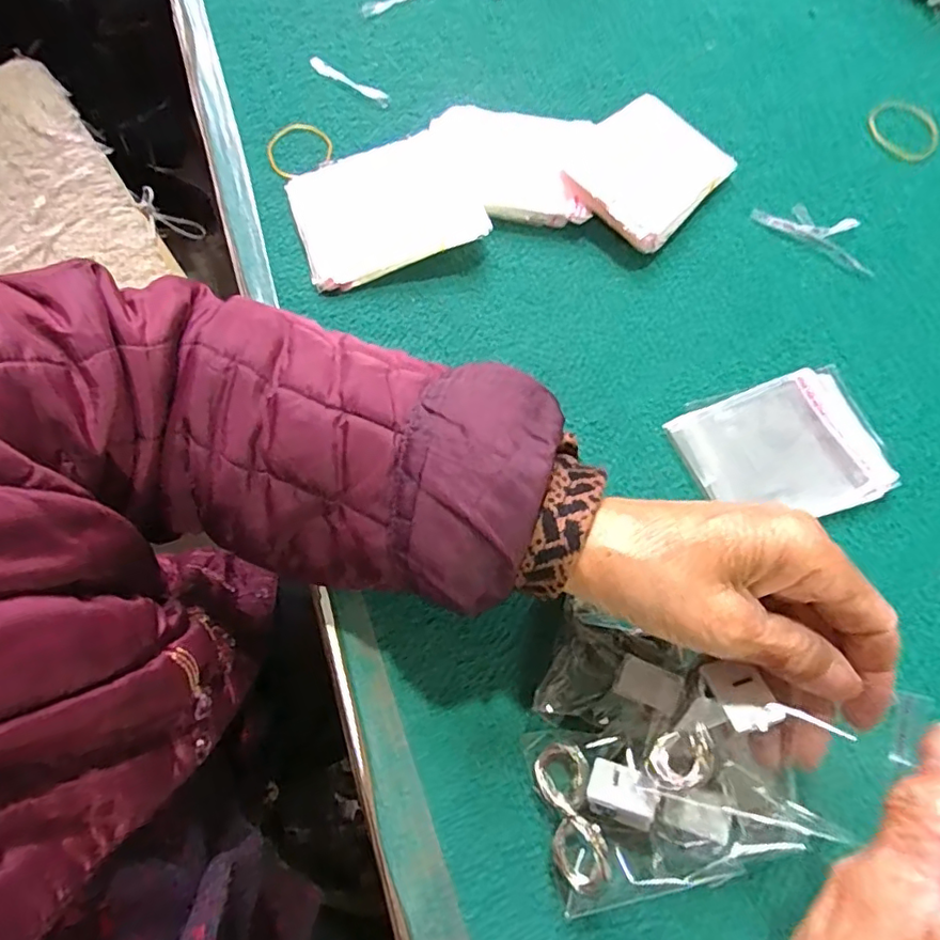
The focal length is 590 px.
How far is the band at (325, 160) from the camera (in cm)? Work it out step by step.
Opposite edges: (268, 164), (329, 137)
Actual size: about 4.3 cm
Apparent size = sqrt((329 - 268)^2 + (164 - 137)^2) = 67 px
Distance = focal length * actual size / apparent size = 590 * 4.3 / 67 = 37.9 cm
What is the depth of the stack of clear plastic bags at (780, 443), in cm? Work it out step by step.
Opposite edges: (701, 489), (867, 426)
Actual size: about 9.4 cm
Apparent size = sqrt((867 - 701)^2 + (489 - 426)^2) = 178 px
Distance = focal length * actual size / apparent size = 590 * 9.4 / 178 = 31.2 cm
